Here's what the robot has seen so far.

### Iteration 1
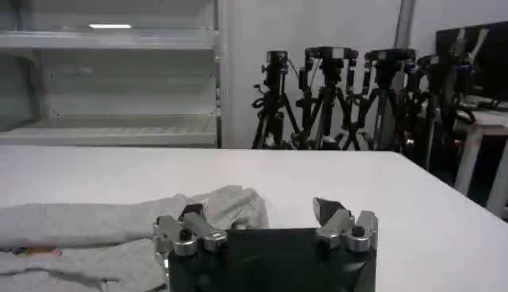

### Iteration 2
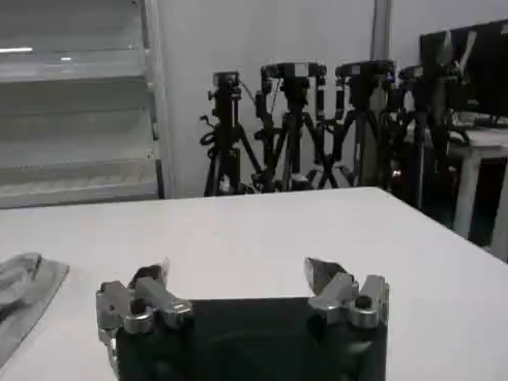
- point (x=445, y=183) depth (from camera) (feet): 4.5
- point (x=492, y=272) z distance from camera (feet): 1.5
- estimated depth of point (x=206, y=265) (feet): 1.5
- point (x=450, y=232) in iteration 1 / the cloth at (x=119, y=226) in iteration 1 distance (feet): 1.5
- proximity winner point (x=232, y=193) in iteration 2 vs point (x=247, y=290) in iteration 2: point (x=247, y=290) in iteration 2
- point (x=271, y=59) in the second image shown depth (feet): 5.4
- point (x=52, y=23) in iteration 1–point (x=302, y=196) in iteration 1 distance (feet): 4.9
